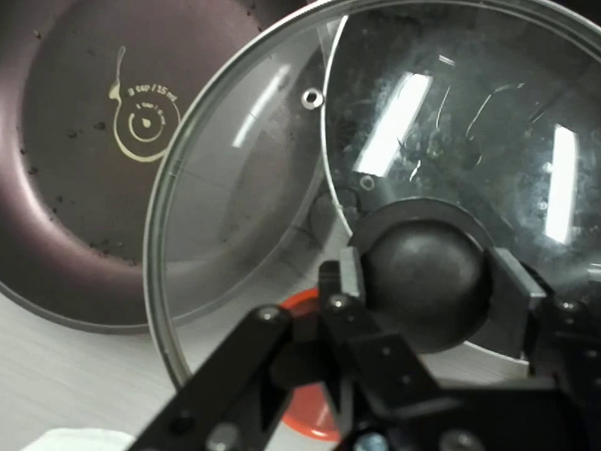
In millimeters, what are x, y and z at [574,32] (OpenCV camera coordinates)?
(119, -84, 191)

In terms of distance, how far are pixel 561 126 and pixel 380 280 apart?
0.11m

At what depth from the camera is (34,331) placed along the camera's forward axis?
408mm

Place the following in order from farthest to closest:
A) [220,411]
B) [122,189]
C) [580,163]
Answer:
[122,189] → [580,163] → [220,411]

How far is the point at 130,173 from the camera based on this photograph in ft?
1.24

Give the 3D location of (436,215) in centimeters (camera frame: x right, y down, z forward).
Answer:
(5.2, -0.4, 17.1)

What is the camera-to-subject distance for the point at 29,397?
1.355 feet

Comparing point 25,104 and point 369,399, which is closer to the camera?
point 369,399

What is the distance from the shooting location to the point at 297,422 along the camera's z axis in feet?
0.95

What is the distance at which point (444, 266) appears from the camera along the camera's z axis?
0.16 meters

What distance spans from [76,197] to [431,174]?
300 millimetres

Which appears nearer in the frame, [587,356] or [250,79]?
[587,356]

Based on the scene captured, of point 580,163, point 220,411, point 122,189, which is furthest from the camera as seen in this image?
point 122,189

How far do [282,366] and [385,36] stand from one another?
0.16 m

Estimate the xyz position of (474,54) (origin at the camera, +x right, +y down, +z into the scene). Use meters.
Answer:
(0.078, -0.077, 0.202)

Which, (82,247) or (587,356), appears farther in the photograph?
(82,247)

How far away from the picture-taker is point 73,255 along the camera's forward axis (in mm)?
382

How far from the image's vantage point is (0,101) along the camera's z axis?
39.0 centimetres

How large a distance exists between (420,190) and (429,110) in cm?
3.7

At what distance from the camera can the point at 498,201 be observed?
0.661 feet

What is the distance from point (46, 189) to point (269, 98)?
260mm

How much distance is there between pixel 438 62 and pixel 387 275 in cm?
10.7

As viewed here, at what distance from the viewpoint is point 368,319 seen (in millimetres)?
117
